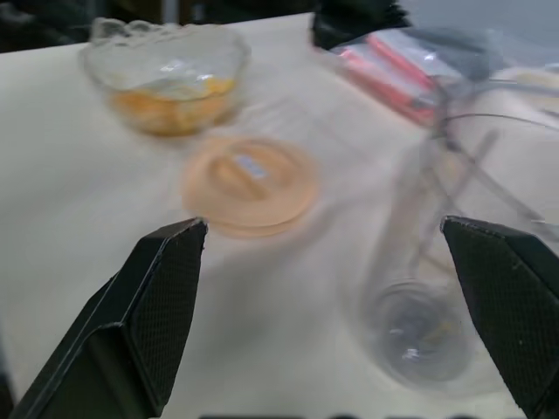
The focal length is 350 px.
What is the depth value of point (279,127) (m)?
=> The depth is 0.435 metres.
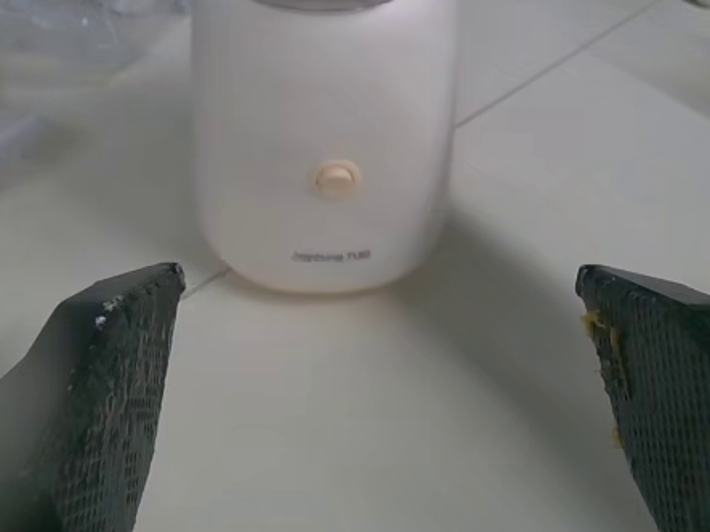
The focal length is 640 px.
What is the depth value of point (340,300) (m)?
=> The depth is 0.326 metres.
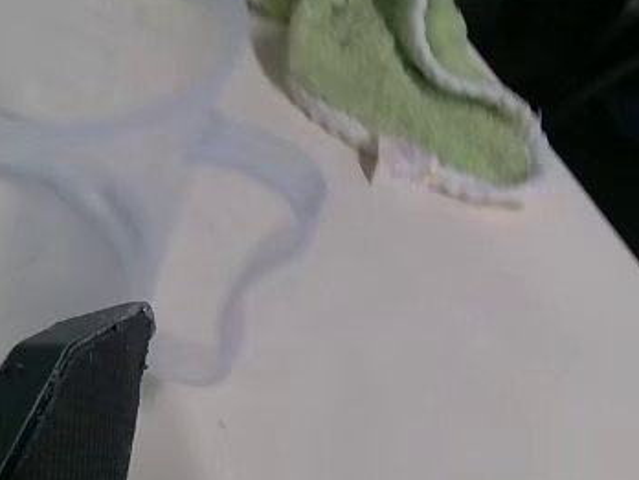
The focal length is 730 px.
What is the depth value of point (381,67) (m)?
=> The depth is 0.332 metres.
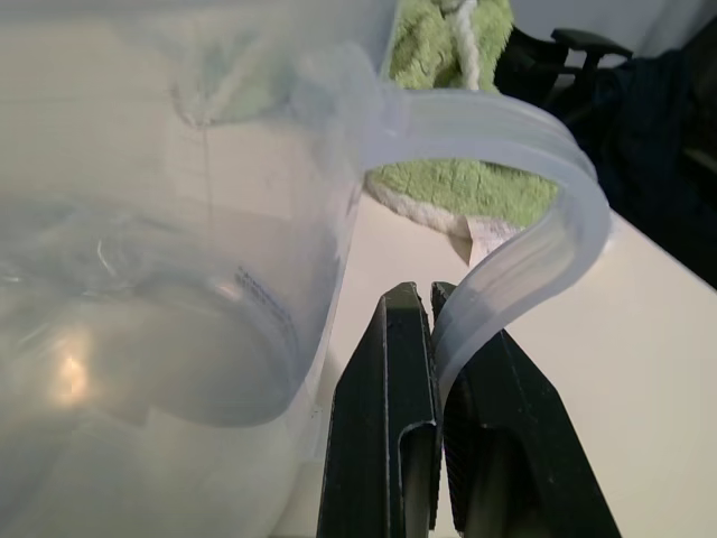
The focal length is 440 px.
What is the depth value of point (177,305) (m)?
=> The depth is 0.153 metres.
